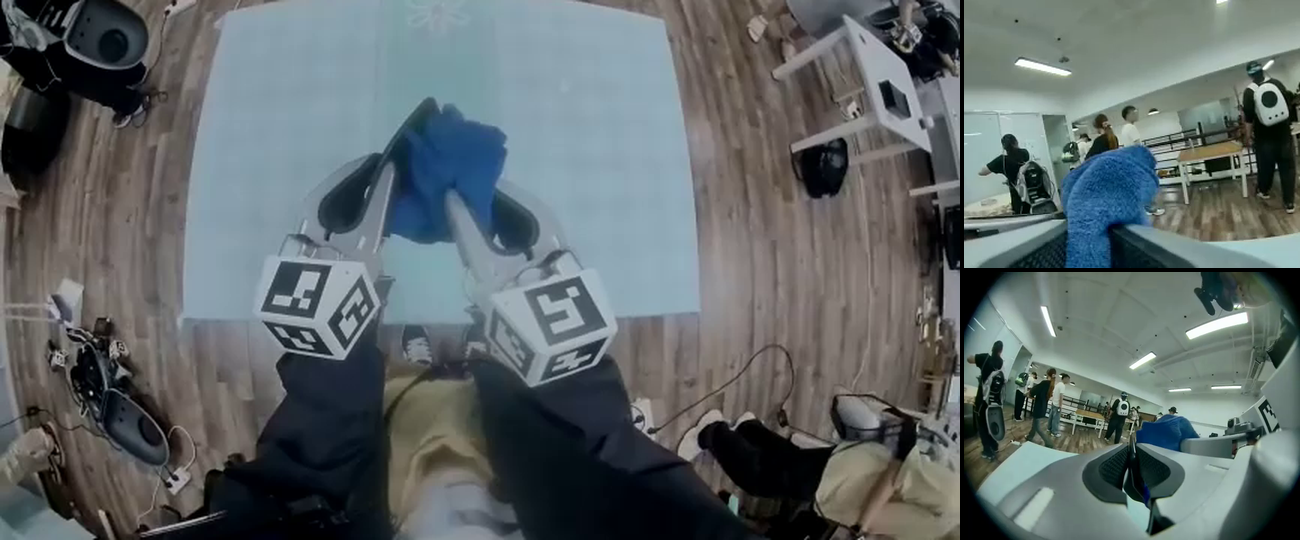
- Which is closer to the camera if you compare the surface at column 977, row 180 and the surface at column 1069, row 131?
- the surface at column 977, row 180
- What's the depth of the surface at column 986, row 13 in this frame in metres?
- approx. 1.68 m
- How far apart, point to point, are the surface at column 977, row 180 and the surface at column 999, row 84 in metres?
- approx. 2.04 m
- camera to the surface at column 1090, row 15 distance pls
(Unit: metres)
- approx. 2.76 m
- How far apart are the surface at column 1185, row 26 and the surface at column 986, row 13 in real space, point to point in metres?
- approx. 3.75 m
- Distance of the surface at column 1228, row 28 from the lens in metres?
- approx. 3.07 m
